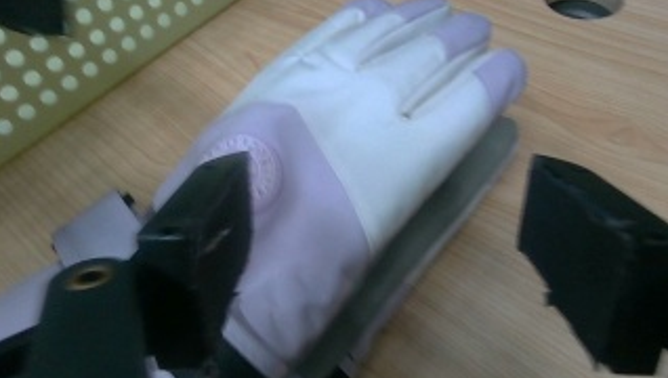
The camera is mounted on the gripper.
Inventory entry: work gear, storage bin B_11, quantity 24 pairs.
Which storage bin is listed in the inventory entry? The listed storage bin is B_11.
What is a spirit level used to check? A spirit level is used to check whether a surface is level or upright.
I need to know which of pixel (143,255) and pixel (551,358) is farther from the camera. pixel (551,358)
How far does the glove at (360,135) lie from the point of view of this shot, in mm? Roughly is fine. 159
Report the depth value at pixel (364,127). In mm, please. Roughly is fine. 160
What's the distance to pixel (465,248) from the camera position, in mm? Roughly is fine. 208
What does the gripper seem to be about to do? Pick up a glove
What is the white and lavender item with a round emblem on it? A glove
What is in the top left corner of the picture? A yellowish panel with round holes
